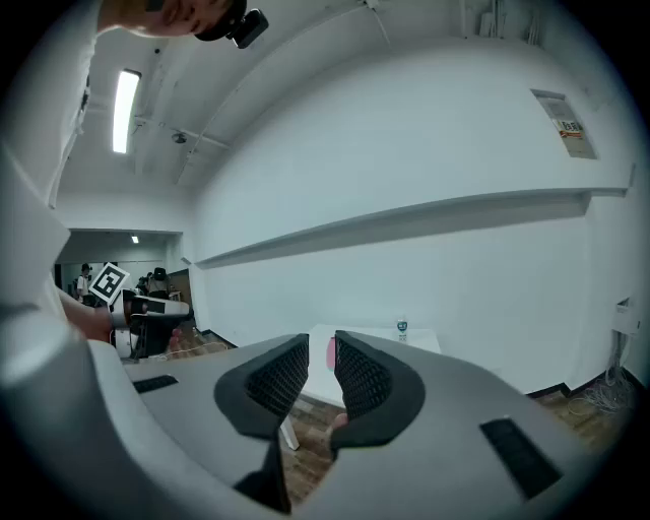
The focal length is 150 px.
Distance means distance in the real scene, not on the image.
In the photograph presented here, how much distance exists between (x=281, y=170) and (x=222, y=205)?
3.861 ft

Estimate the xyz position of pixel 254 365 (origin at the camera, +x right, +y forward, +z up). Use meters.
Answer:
(-0.034, 0.064, -0.053)

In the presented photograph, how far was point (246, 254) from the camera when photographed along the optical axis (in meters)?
1.77

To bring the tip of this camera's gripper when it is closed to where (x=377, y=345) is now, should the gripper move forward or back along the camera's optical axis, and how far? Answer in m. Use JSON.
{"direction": "back", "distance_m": 0.023}

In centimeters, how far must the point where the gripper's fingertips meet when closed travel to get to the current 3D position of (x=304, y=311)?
126.4

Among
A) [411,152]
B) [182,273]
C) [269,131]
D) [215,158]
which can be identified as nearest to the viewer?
[411,152]

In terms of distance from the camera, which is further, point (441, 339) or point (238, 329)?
point (238, 329)

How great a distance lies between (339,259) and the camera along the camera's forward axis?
111.4 centimetres

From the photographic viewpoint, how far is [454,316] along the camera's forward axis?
2.341ft

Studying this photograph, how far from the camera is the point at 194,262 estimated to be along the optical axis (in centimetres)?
261.5

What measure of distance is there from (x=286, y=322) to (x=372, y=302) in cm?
86.6

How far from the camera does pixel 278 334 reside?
4.865 ft

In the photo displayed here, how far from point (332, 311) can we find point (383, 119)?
1.40m

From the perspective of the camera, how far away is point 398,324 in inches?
27.09

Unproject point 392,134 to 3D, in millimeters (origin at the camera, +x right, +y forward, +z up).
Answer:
(422, 736, 748)

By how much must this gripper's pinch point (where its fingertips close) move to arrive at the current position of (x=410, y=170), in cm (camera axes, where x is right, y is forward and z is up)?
(48.5, 59.7, 53.3)

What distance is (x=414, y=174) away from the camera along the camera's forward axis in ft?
2.27

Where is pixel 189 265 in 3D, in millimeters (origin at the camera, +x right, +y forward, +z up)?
(-2909, 2760, -154)

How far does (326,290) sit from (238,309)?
148.0 cm

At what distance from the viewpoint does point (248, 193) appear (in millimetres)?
1477

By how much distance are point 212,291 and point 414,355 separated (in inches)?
125.57

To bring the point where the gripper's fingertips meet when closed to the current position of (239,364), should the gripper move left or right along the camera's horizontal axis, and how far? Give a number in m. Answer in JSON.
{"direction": "left", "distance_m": 0.035}

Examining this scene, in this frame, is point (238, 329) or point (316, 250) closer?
point (316, 250)

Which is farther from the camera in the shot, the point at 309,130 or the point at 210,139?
the point at 210,139

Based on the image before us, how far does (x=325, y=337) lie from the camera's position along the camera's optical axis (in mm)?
912

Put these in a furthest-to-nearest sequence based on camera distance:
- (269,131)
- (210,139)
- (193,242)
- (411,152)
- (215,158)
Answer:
(193,242) → (215,158) → (210,139) → (269,131) → (411,152)

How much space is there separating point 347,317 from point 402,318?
46.2 centimetres
